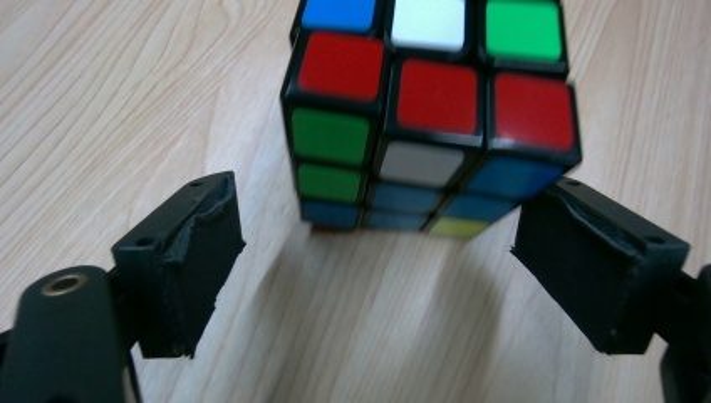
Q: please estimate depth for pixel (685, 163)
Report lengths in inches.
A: I'd estimate 5.1 inches.
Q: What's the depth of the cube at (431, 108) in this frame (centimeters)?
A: About 6.8 centimeters from the camera.
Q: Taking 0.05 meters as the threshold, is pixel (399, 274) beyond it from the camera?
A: Yes
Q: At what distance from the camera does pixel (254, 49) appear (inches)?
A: Maybe 5.8 inches.
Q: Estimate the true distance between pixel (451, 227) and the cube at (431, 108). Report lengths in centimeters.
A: It's about 4.9 centimeters.
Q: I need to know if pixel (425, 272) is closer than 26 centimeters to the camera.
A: Yes
